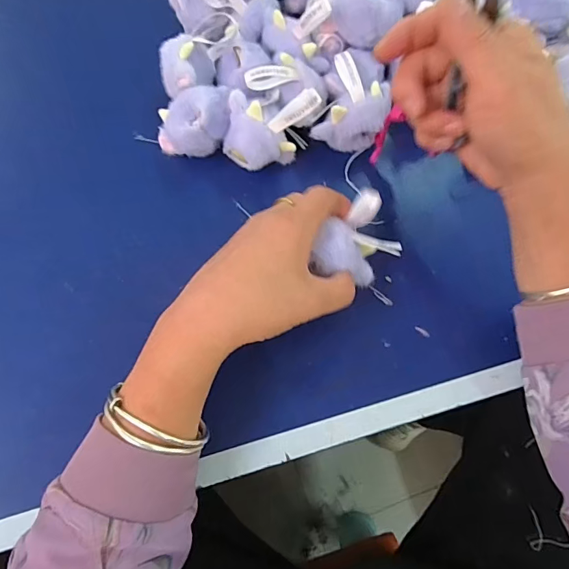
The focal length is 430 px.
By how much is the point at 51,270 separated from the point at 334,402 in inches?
9.68

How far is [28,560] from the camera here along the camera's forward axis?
0.778ft

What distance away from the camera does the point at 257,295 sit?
0.257 m

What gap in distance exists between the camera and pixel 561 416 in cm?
29.3

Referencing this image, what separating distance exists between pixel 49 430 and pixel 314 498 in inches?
23.68

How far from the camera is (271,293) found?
26.0 centimetres

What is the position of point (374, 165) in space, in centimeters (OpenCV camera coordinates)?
(8.1, -10.7, 39.0)

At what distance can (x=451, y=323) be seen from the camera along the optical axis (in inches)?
13.46

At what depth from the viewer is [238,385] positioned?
308mm

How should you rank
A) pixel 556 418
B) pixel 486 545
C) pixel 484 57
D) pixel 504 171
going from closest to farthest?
1. pixel 484 57
2. pixel 504 171
3. pixel 556 418
4. pixel 486 545

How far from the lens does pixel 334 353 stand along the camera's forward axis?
33.2 cm

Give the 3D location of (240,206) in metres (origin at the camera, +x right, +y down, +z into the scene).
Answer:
(-0.039, -0.067, 0.371)

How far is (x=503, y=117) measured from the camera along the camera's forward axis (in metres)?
0.244

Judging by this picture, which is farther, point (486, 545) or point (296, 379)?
point (486, 545)

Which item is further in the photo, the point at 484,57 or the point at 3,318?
the point at 3,318

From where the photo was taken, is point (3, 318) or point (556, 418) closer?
point (556, 418)

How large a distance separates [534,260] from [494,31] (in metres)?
0.141

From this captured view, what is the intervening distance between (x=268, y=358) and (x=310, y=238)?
0.317 feet

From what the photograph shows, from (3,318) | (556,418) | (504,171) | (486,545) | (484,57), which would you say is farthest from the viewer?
(486,545)

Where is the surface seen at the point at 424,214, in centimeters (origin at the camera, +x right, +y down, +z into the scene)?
(12.2, -6.1, 37.9)

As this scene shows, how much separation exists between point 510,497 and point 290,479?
45.7 cm

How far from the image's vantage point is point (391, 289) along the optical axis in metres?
0.354

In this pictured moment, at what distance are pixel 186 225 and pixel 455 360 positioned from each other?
0.241m
